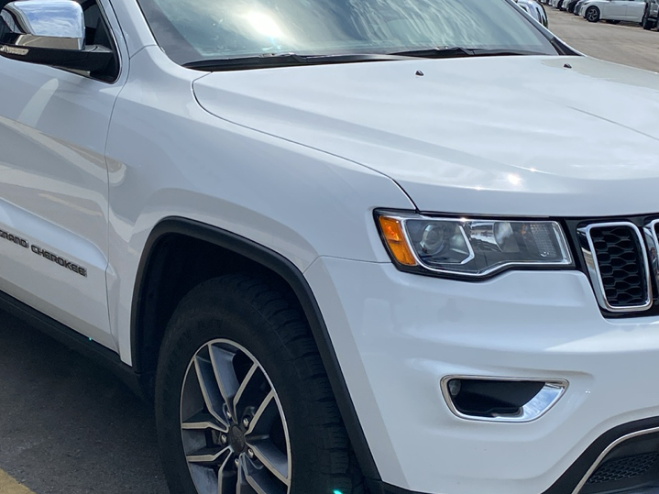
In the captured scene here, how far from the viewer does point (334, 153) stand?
2920 millimetres

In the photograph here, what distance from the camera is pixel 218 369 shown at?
10.6 feet

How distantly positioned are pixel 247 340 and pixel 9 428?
6.09 feet

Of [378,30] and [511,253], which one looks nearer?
[511,253]

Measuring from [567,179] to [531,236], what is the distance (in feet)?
0.55

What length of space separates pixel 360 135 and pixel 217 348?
2.32ft

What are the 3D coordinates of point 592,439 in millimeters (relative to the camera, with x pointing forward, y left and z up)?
(2723, -592, -434)

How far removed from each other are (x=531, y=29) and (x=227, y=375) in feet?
6.95

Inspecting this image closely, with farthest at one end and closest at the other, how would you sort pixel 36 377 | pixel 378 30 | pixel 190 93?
pixel 36 377
pixel 378 30
pixel 190 93

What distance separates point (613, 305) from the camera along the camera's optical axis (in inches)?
109

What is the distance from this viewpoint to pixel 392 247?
273 cm

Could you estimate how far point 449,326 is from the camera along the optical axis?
2.67m

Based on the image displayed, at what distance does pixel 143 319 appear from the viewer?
352cm

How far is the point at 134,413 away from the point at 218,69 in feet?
5.57

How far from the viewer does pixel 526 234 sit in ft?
9.03

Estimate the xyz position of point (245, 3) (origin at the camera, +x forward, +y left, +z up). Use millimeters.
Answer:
(3914, 274, 789)

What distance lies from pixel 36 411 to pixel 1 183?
100 centimetres

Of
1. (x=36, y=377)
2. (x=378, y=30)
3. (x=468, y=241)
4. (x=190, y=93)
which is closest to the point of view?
(x=468, y=241)

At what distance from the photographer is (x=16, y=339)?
558 cm

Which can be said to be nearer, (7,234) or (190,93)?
(190,93)

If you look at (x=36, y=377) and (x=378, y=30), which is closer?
(x=378, y=30)

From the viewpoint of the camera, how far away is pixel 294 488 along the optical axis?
9.72 feet

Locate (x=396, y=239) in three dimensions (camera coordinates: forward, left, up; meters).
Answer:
(2.73, -0.15, 0.02)
